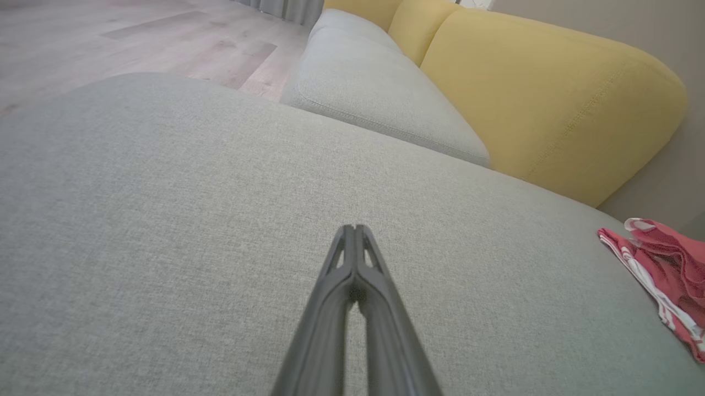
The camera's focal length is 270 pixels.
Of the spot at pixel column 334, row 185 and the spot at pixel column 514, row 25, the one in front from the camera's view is the spot at pixel column 334, row 185.
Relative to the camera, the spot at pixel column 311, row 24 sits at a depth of 3156mm.
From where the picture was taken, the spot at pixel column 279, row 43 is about 2165mm away.
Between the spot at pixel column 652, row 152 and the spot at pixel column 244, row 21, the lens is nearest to the spot at pixel column 652, row 152.
